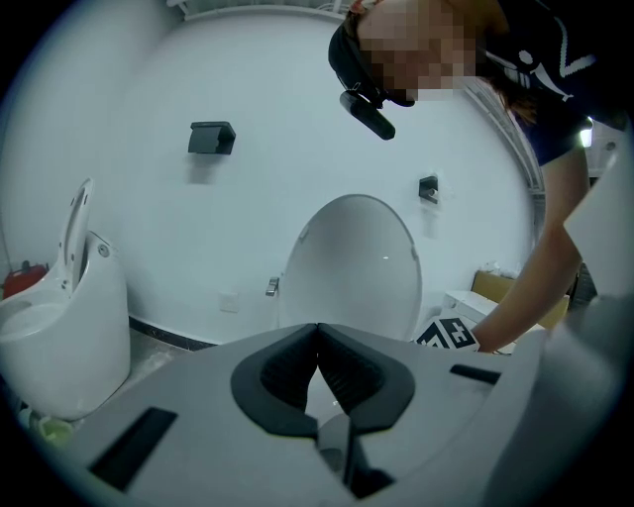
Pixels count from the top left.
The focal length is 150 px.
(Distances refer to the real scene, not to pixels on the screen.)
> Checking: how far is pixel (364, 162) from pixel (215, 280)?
Approx. 90.8 cm
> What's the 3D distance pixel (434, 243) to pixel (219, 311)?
Approx. 128.7 cm
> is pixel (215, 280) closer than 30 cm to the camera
No
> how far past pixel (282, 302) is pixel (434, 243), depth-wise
Approx. 50.8 cm
